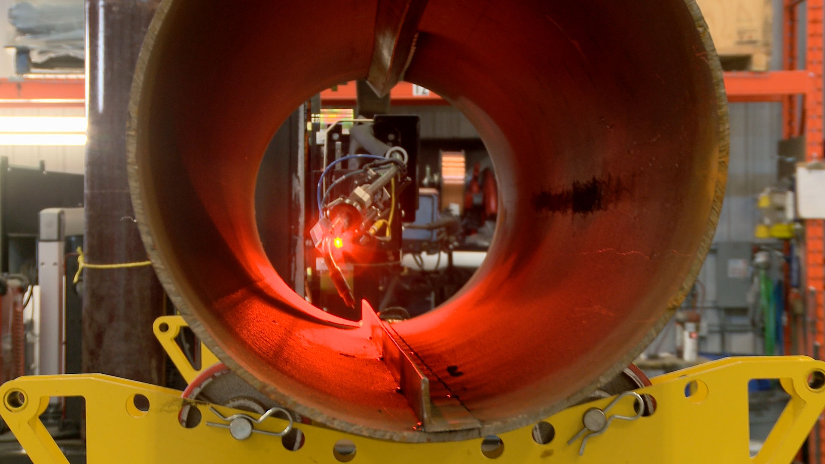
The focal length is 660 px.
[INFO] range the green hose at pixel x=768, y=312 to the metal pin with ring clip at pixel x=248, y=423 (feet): 7.1
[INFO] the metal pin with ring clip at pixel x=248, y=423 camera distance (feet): 2.3
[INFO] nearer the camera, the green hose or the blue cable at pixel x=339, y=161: blue cable
